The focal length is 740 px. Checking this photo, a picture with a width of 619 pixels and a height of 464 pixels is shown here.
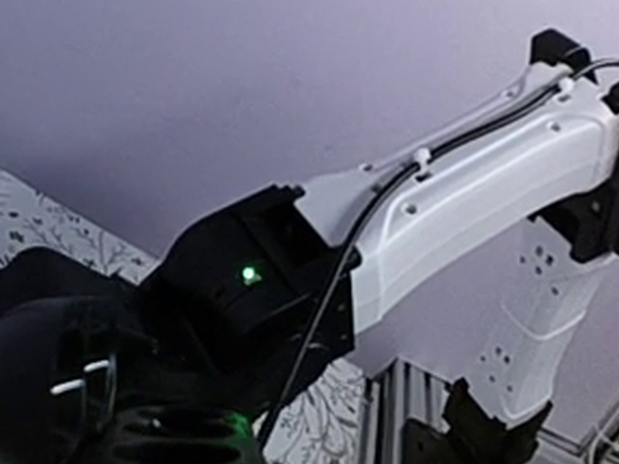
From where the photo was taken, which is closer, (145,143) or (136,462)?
(136,462)

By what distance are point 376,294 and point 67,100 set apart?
22.72 inches

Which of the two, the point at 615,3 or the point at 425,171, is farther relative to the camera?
the point at 615,3

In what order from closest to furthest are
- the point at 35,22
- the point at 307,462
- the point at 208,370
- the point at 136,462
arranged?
the point at 136,462 → the point at 208,370 → the point at 307,462 → the point at 35,22

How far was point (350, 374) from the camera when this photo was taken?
2.601 feet

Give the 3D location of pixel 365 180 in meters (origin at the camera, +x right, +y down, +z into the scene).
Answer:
(0.026, -0.024, 0.346)

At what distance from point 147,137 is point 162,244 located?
12.9 cm

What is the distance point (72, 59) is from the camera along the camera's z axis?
0.77 metres

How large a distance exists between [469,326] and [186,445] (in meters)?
0.78

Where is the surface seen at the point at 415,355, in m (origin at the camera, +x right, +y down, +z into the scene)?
(0.127, 0.146, 0.865)

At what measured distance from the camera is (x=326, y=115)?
76.4 centimetres

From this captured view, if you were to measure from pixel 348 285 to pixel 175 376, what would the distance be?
8.2 cm

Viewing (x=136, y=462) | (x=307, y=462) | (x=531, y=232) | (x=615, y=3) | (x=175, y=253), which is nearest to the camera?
(x=136, y=462)

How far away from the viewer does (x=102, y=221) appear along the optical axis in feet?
2.75

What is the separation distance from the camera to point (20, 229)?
0.70m

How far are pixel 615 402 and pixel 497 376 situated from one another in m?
0.40

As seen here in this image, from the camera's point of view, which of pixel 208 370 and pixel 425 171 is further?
pixel 425 171

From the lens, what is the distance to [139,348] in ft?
0.90

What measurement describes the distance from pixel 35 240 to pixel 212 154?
21.4cm

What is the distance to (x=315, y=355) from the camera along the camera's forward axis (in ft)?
1.03

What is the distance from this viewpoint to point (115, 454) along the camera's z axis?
0.09m

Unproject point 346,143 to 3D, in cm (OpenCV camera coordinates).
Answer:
(3.9, -9.2, 77.3)

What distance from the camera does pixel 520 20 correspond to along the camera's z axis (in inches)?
27.79
